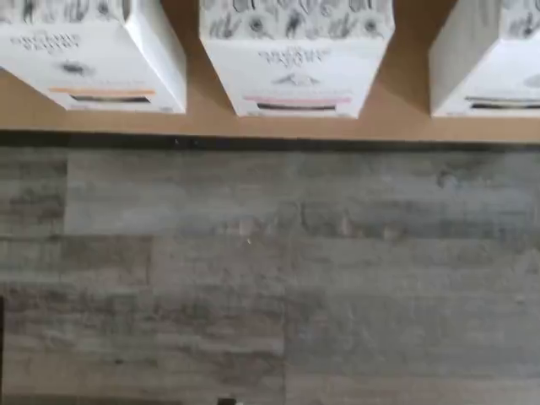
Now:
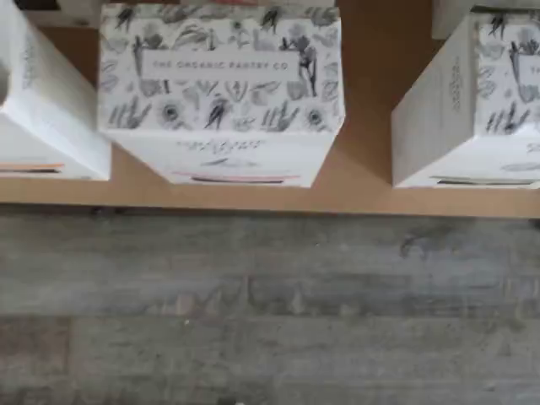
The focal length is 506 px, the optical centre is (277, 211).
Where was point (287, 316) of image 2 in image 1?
[336, 238]
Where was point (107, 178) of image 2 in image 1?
[184, 111]
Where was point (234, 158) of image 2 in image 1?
[299, 74]
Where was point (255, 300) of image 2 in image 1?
[307, 224]
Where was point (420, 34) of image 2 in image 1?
out of view
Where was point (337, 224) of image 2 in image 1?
[380, 158]
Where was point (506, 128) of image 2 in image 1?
[525, 32]
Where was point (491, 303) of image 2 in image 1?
[520, 226]
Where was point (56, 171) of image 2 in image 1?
[147, 100]
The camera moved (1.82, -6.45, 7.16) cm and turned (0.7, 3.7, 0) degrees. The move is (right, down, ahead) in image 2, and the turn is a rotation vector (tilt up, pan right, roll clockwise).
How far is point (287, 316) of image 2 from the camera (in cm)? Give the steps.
In image 1: (336, 238)
Lens distortion: small
With the camera's turn undone = (336, 238) rotated by (-0.7, -3.7, 0) degrees = (303, 244)
Parallax in y = 244 - 316 = -72 px
Pixels from centre = 244 - 211 = 33 px
Depth = (focal length · move down - pixels from centre · move ahead) / parallax = (506 · (-6.45) - 33 · 7.16) / (-72) = (-3263.7 - 236.28) / (-72) = -3499.98 / (-72) = 48.6 cm
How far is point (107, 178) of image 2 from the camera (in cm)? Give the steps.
In image 1: (184, 111)
Lens distortion: small
With the camera's turn undone = (184, 111) rotated by (-0.7, -3.7, 0) degrees = (150, 116)
Parallax in y = 116 - 178 = -62 px
Pixels from centre = 116 - 211 = -95 px
Depth = (focal length · move down - pixels from centre · move ahead) / parallax = (506 · (-6.45) - (-95) · 7.16) / (-62) = (-3263.7 - (-680.2)) / (-62) = -2583.5 / (-62) = 41.7 cm
